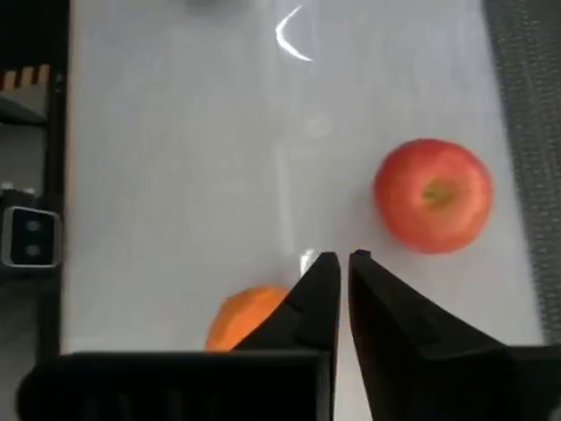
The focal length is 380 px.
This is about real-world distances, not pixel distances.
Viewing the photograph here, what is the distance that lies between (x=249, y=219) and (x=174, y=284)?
76mm

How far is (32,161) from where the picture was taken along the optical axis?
1.095 feet

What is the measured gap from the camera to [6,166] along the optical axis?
1.086 ft

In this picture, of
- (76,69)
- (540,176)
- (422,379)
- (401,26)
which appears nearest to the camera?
(422,379)

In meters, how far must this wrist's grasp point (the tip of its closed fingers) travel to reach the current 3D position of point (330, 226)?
0.178

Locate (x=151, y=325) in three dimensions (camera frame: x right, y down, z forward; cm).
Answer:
(-9.6, 8.7, 29.3)

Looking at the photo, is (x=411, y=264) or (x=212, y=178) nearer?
(x=411, y=264)

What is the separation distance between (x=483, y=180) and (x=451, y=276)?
0.272ft

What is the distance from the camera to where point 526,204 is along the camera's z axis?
261mm

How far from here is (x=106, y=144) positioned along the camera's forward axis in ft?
1.085

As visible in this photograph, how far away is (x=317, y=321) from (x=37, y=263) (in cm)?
28.4

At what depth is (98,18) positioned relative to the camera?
0.356 metres

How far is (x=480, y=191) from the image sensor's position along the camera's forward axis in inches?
8.13

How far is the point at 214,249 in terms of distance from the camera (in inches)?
11.71

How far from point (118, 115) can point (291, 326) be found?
0.320 metres

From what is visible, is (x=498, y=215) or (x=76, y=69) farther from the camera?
(x=76, y=69)

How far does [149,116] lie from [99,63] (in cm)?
7.3

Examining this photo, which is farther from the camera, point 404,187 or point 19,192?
point 19,192

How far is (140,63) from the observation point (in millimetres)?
340

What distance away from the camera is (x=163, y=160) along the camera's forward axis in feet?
1.047

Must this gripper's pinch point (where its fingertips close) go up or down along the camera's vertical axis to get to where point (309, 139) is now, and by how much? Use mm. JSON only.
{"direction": "up", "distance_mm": 74}

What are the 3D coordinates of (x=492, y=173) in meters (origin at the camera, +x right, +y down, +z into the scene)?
(0.160, -0.028, 0.271)

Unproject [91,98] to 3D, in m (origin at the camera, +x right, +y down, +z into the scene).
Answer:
(-0.163, -0.097, 0.341)

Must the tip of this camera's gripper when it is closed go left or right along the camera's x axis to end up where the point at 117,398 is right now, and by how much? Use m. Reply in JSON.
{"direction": "left", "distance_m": 0.035}

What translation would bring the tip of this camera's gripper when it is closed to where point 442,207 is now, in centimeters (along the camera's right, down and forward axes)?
(7.3, -1.9, 10.2)

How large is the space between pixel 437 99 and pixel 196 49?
207mm

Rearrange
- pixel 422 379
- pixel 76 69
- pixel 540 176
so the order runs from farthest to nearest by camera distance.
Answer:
pixel 76 69
pixel 540 176
pixel 422 379
